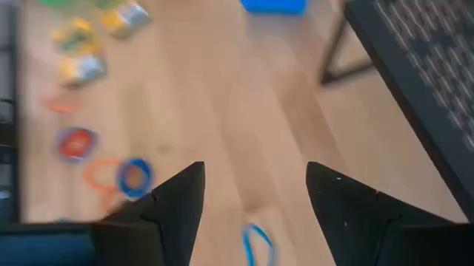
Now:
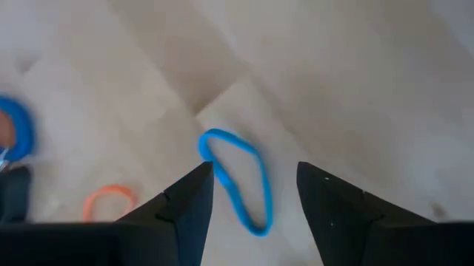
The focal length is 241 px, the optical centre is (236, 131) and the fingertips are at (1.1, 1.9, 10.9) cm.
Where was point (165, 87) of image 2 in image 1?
[234, 192]
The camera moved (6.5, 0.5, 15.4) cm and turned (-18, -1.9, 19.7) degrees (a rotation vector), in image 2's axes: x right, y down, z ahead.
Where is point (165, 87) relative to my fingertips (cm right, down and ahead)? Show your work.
In image 1: (234, 192)
Lens distortion: small
Without the rotation = (234, 192) rotated by (18, 1.9, -19.7) degrees = (249, 112)
Shift in x = 249 - 165 = 84 px
Pixels from centre = 249 - 236 = 13 px
Depth = (focal length * move right - pixels from centre * move ahead) / shift = (241 * 6.5 - 13 * 15.4) / 84 = (1566.5 - 200.2) / 84 = 1366.3 / 84 = 16.3 cm
Right of the camera = (x - centre x) * depth / focal length = (165 - 236) * 16.3 / 241 = -4.8 cm
Down from the camera = (y - centre y) * depth / focal length = (87 - 131) * 16.3 / 241 = -3.0 cm
From the fingertips = (right, down, depth) - fingertips = (-4.8, -3.0, 16.3) - (1.1, 1.9, 10.9) = (-5.9, -4.9, 5.4) cm
Would the fingertips close on that exact spot? no
